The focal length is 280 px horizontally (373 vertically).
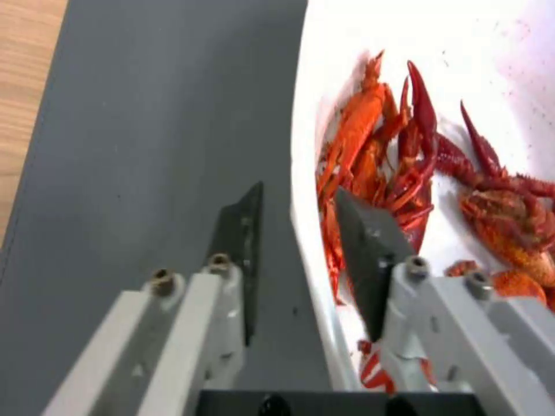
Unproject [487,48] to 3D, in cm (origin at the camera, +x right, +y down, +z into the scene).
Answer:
(14.2, -8.2, 18.8)

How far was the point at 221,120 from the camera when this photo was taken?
180 mm

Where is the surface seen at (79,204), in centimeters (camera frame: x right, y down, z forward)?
(-10.7, -0.2, 15.0)

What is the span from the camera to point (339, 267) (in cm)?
15.9

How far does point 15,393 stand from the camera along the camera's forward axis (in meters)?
0.13

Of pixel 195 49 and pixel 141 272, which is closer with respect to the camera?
pixel 141 272

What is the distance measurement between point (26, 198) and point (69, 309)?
0.168ft

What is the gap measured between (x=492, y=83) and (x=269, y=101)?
15.5cm

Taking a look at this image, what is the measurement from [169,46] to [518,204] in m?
0.23

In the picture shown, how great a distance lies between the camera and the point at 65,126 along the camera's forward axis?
159mm

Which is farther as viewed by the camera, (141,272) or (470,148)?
(470,148)

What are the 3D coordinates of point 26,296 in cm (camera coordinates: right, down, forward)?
(-12.3, 3.2, 13.6)

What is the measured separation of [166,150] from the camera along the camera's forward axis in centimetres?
16.7

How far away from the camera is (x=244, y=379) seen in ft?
0.48

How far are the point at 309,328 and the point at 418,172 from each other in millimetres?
91

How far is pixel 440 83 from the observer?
192mm

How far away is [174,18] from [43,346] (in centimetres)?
16.4

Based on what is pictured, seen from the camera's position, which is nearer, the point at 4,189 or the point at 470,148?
the point at 4,189

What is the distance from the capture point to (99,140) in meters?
0.16

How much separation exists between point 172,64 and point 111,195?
7.5 cm

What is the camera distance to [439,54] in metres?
0.19
